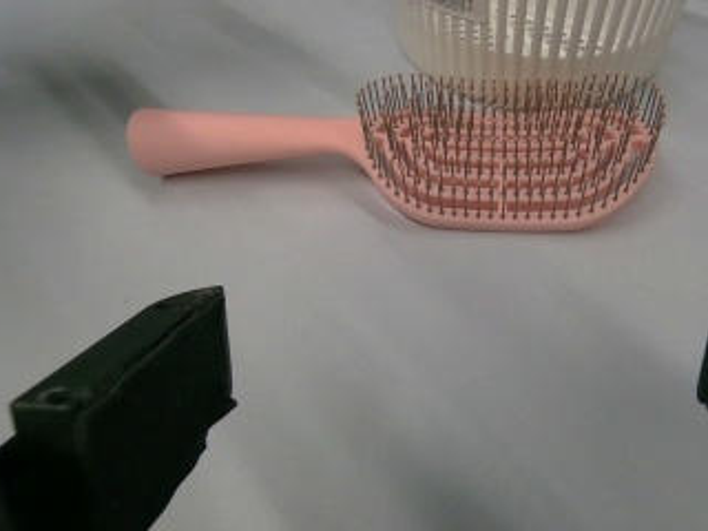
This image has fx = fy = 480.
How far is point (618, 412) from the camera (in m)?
0.146
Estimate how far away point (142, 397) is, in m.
0.063
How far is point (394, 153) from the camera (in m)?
0.199
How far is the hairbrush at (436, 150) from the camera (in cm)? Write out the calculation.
Actual size ≈ 22.1 cm
Edges: (129, 148), (655, 153)
Apparent size = √((655 - 129)² + (153 - 148)²) = 526 px
Distance from the camera = focal length × actual size / apparent size = 480 × 22.1 / 526 = 20.2 cm
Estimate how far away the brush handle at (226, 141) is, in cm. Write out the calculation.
Actual size ≈ 10.3 cm
Edges: (129, 141), (361, 141)
Apparent size = 361 - 129 = 232 px
Distance from the camera = focal length × actual size / apparent size = 480 × 10.3 / 232 = 21.3 cm
